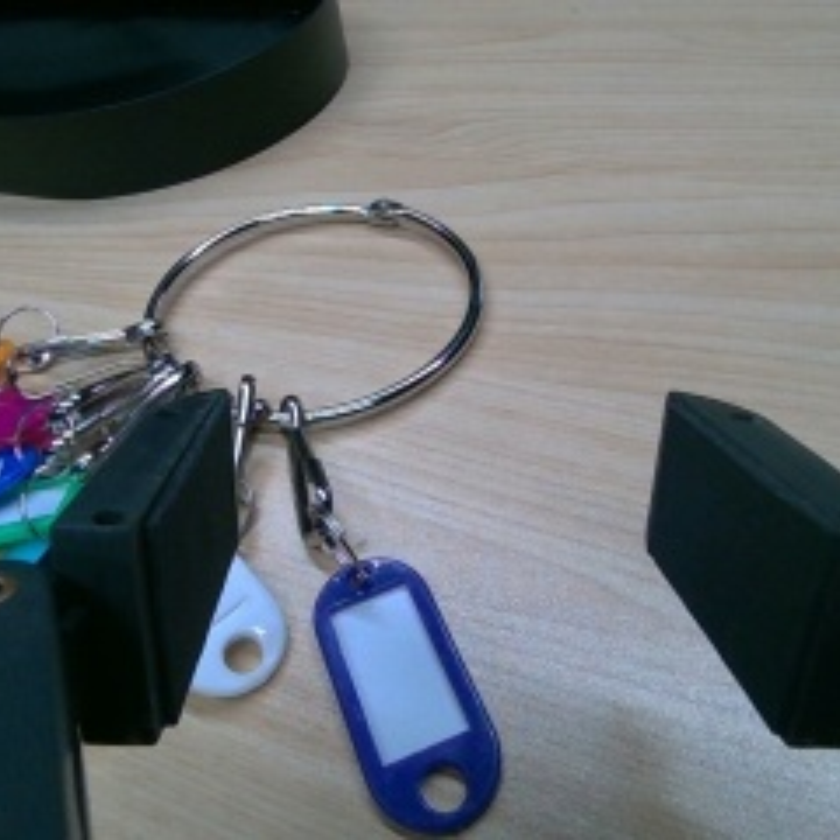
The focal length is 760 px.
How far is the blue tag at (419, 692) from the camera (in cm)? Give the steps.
True size ≈ 2.0 cm
Edges: (347, 719), (466, 676)
Size in pixels = √((466 − 347)² + (719 − 676)²) = 127 px
Distance = focal length × true size ÷ size in pixels = 760 × 2.0 ÷ 127 = 12.0 cm
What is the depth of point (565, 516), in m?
0.145
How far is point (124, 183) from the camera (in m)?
0.251
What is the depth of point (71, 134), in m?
0.238
